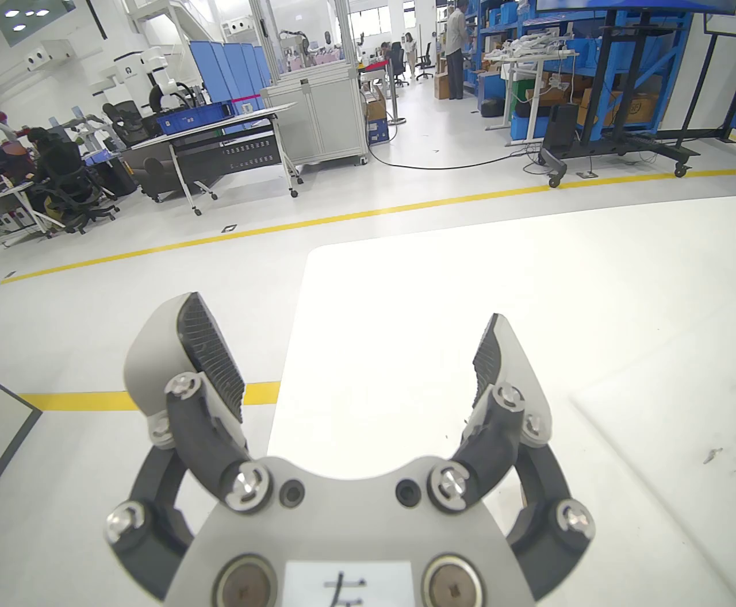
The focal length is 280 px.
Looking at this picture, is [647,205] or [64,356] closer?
[647,205]

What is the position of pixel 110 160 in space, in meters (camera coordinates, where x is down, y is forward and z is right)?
(-2.018, 3.628, -3.497)

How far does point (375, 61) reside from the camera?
4371 millimetres

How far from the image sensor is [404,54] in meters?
5.450

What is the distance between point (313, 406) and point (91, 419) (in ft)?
5.001

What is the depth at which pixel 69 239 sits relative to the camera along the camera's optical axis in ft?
10.033

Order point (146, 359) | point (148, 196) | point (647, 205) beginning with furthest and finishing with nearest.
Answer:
point (148, 196) → point (647, 205) → point (146, 359)

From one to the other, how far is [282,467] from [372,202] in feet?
7.690

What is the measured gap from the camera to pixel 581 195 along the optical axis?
177.5 cm

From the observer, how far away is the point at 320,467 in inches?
10.53

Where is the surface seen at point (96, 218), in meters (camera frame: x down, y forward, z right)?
(-1.115, 3.403, -3.436)

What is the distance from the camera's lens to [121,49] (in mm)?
3295

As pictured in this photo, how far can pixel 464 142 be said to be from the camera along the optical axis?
2.907 meters

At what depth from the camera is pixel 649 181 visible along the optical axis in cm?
175.8

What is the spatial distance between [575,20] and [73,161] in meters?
5.401

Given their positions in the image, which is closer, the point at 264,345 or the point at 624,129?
the point at 264,345

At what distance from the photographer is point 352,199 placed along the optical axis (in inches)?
92.48

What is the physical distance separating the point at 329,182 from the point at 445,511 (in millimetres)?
2947

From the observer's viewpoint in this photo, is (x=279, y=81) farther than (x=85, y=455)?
Yes

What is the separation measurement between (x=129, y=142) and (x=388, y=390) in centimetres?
435.5

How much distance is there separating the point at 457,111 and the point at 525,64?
4.923ft

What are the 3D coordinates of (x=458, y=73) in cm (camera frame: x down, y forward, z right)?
(-388.1, 443.3, 170.4)

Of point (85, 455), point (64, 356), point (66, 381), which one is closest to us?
point (85, 455)
